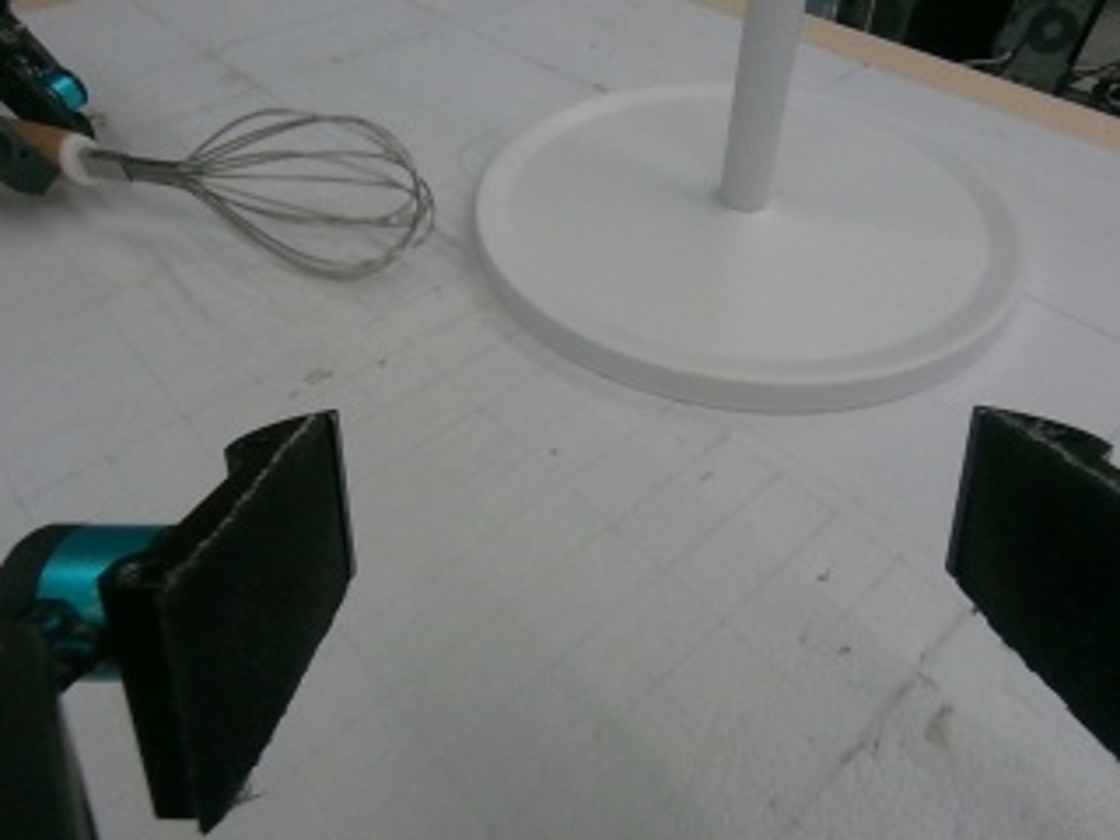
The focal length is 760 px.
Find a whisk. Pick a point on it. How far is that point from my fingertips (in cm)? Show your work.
Where the fingertips would meet: pixel (629, 463), depth ≈ 11.2 cm
Whisk: pixel (341, 183), depth ≈ 32.7 cm
Ahead = object depth - fingertip depth = 32.7 - 11.2 = 21.5 cm
Right of the fingertips ≈ -10.7 cm
Down from the fingertips ≈ -10.8 cm
Distance = √(ahead² + right² + down²) = √(21.5² + (-10.7)² + (-10.8)²) = 26.3 cm
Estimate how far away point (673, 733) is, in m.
0.168
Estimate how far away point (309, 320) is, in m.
0.265
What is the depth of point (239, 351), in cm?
25.4
